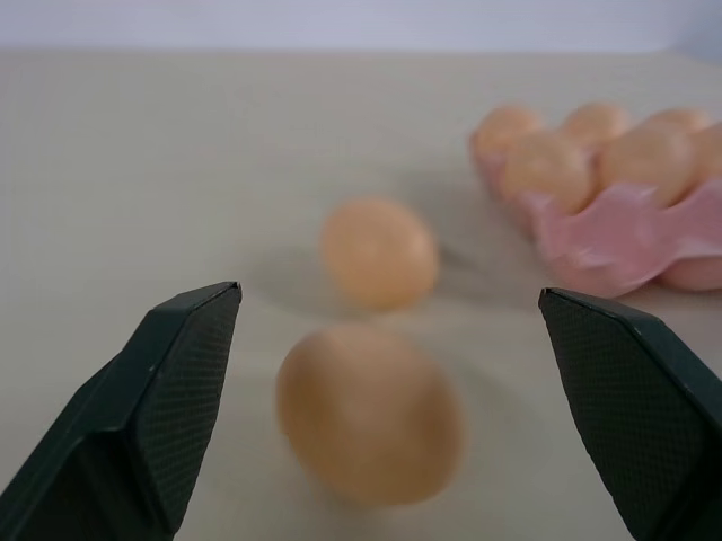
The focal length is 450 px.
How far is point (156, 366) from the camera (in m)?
0.063
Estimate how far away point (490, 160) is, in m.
0.231
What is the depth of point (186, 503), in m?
0.071
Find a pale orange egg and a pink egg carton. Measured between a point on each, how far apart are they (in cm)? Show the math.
Pale orange egg: at (545, 163), depth ≈ 20.0 cm
Pink egg carton: at (625, 242), depth ≈ 17.5 cm
Difference across the image ≈ 4.3 cm
Depth difference = 20.0 - 17.5 = 2.5 cm
Total distance = √(difference across the image² + depth difference²) = √(4.3² + 2.5²) = 5.0 cm
